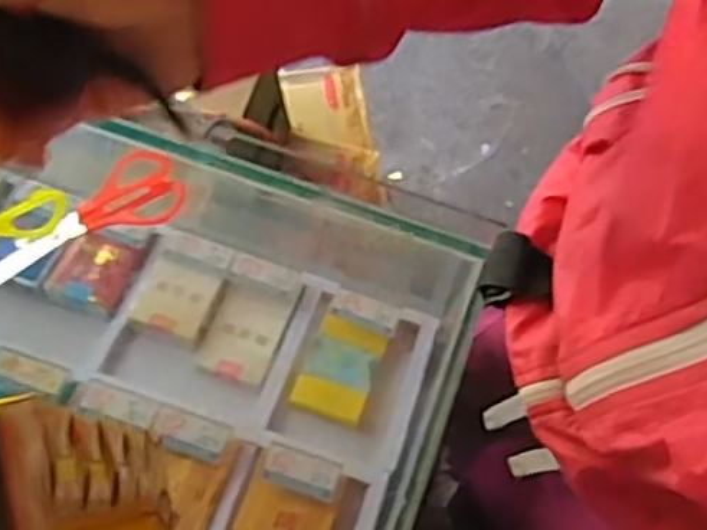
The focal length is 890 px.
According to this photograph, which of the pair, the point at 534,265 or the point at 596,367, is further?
the point at 534,265

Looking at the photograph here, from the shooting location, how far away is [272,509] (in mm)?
636

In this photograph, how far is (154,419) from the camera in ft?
2.15

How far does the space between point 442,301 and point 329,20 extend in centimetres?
43.3

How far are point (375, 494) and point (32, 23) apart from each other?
1.506 feet

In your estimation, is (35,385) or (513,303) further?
(35,385)

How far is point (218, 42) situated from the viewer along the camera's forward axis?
0.32 meters

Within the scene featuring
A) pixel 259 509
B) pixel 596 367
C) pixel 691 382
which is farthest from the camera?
pixel 259 509

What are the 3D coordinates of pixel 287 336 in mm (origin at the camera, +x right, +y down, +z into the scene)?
(-53, 57, 709)

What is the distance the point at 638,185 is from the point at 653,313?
42mm

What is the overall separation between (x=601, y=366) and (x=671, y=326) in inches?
1.41

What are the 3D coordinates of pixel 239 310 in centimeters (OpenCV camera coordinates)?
(-9.1, 3.6, 71.3)

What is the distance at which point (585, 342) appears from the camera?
31.8cm

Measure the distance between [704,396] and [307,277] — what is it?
0.48 metres

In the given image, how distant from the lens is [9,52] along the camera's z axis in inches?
11.40

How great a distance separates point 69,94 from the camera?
30.6 cm

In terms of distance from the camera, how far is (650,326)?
0.29 m

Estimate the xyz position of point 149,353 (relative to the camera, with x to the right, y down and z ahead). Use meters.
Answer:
(-0.160, 0.069, 0.700)

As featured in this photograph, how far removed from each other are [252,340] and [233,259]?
6.8cm

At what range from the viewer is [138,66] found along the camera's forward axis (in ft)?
1.03

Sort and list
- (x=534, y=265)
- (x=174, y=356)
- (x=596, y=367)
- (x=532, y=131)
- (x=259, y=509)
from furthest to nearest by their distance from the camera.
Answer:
(x=532, y=131)
(x=174, y=356)
(x=259, y=509)
(x=534, y=265)
(x=596, y=367)

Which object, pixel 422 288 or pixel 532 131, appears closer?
pixel 422 288

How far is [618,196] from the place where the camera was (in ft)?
0.97
